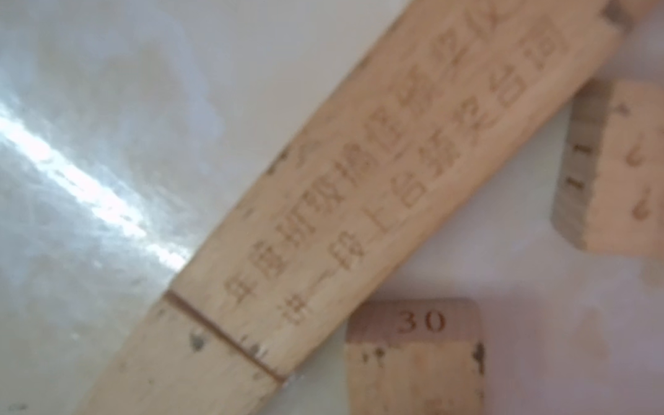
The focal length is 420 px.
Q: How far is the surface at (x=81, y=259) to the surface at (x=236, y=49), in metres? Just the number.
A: 0.049
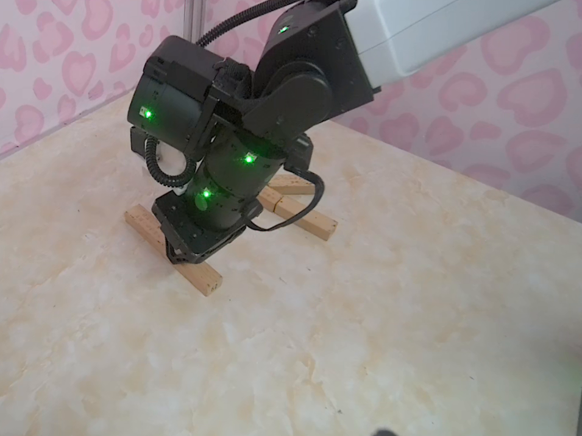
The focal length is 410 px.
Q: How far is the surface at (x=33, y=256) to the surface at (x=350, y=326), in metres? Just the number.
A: 0.365
